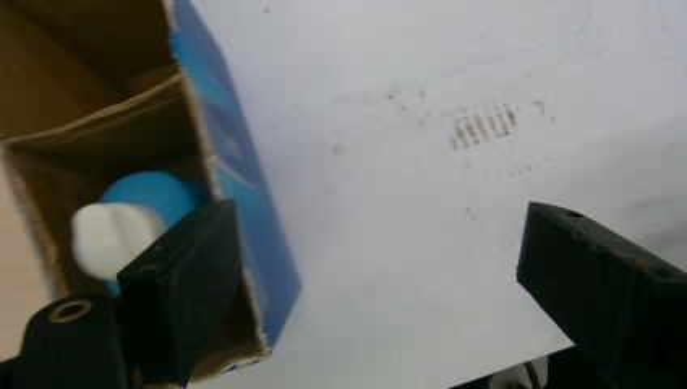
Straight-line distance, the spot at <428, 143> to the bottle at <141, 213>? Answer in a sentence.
The vector from the spot at <428, 143> to the bottle at <141, 213> has a length of 26.8 cm.
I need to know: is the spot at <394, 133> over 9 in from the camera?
Yes
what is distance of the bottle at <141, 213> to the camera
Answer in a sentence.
The camera sees the bottle at <141, 213> at a depth of 15.8 cm.
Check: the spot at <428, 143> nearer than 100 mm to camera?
No
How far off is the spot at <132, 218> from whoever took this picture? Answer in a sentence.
The depth of the spot at <132, 218> is 15.1 cm.
